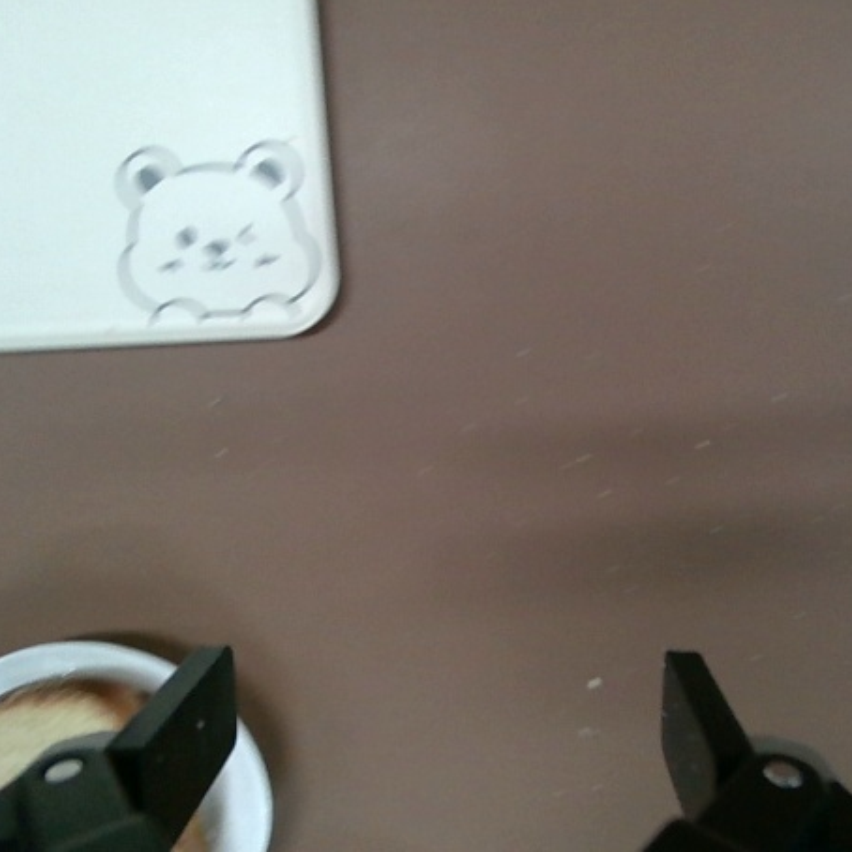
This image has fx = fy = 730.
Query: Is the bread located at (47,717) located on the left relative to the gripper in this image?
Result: yes
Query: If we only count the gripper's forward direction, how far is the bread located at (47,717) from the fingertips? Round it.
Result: 24 centimetres
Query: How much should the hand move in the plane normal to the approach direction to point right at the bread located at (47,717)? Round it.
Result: left by 25 centimetres and down by 15 centimetres
